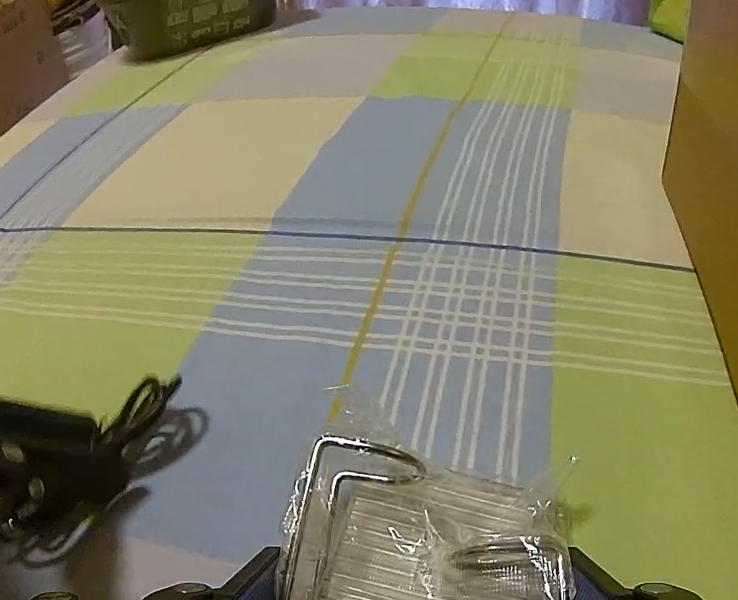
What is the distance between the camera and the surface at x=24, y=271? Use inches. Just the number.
12.4
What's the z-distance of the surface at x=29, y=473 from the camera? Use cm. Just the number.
15.3
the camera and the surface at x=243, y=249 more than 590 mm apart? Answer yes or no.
no
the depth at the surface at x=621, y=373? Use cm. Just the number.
21.7
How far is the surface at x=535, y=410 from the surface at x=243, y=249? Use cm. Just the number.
16.5
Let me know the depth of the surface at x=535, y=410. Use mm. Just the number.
207
